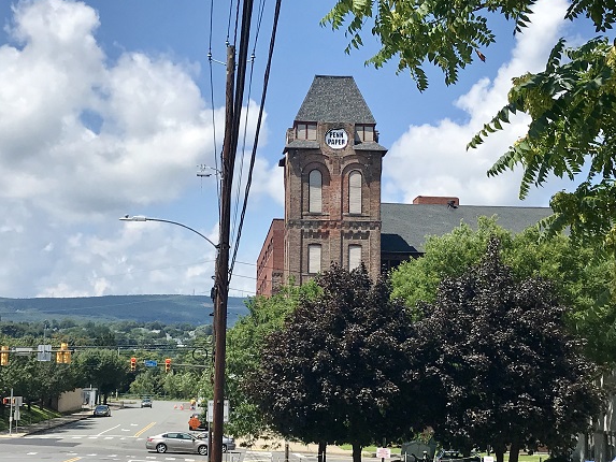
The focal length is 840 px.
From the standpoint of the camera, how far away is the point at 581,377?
86.9ft

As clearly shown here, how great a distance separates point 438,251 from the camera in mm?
41848

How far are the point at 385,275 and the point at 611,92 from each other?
23948 mm

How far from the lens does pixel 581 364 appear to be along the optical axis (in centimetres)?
2682

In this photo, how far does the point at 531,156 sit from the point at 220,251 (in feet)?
44.5

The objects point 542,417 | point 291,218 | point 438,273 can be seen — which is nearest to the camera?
point 542,417

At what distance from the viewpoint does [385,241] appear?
75289 millimetres

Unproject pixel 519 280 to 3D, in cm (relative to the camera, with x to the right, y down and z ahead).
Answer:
(872, 206, 3470)

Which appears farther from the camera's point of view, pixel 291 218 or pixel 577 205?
pixel 291 218

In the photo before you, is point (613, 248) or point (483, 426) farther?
point (483, 426)

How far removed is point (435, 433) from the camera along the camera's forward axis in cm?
2805

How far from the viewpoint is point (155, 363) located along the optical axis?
55.1 m

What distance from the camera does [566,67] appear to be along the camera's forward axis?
6624mm

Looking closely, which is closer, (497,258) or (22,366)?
(497,258)

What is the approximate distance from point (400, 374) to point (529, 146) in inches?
813

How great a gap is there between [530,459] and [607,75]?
176 ft

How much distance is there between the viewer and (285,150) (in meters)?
71.2

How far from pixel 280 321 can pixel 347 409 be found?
18.8 m

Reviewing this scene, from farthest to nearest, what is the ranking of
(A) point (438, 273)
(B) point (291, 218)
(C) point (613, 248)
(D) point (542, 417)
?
(B) point (291, 218) → (A) point (438, 273) → (D) point (542, 417) → (C) point (613, 248)

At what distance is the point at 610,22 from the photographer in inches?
334

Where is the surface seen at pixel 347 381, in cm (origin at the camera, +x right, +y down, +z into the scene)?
(128, 485, 2701)

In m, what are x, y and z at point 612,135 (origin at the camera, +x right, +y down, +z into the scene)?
(3.09, -0.97, 8.58)

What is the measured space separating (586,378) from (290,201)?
4556 centimetres
